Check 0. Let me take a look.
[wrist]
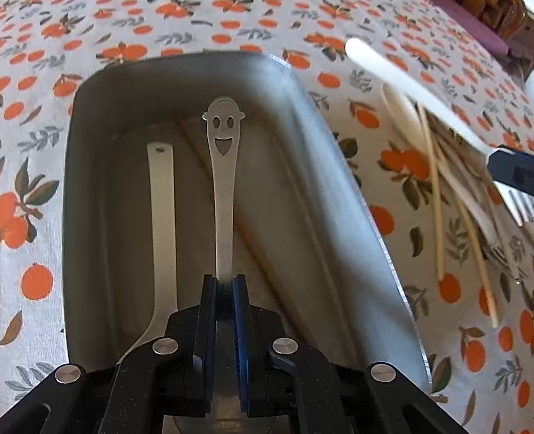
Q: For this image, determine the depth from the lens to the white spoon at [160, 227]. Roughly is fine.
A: 139 mm.
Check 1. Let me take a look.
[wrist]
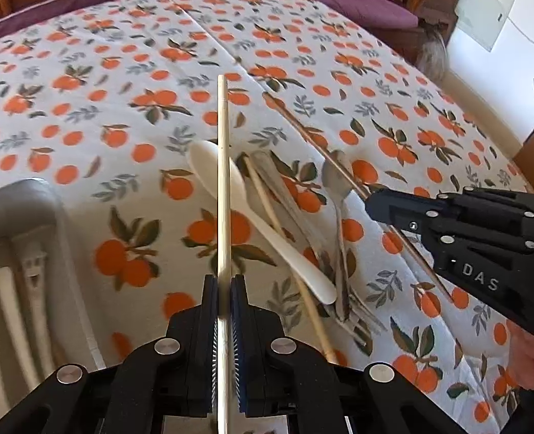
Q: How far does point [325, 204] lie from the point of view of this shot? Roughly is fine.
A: 254 mm.
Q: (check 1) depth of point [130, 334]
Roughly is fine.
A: 173 mm.
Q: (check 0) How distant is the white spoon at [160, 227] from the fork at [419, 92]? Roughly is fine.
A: 149 mm.
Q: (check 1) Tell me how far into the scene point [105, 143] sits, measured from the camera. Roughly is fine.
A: 249 mm.
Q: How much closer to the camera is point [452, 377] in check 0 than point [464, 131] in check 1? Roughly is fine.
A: 216 mm.
